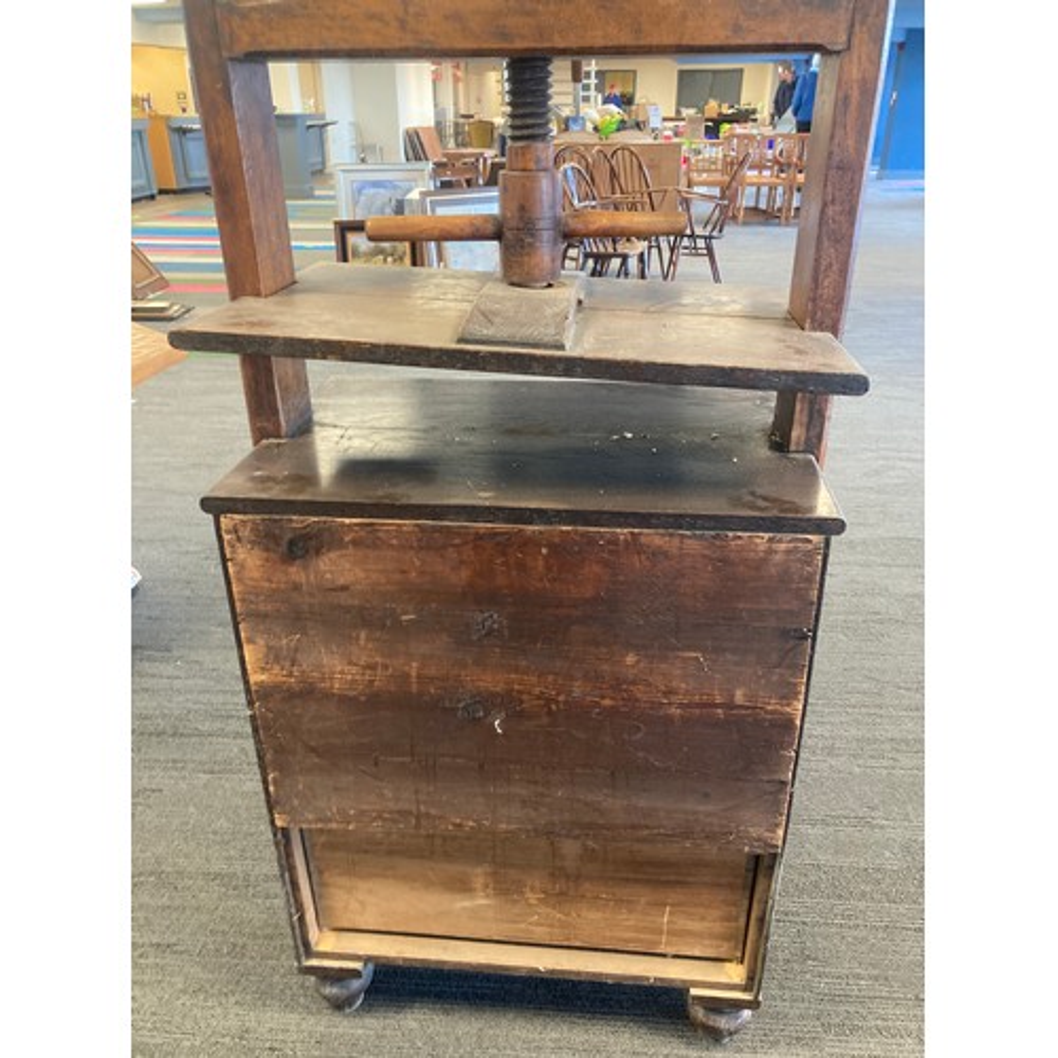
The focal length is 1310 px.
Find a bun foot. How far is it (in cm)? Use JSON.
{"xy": [716, 1018], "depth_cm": 157.0}
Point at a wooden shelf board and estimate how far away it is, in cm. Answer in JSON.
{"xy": [595, 352], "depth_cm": 126.1}
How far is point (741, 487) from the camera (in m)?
1.342
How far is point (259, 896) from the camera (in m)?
1.824
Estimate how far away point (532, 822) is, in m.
1.456
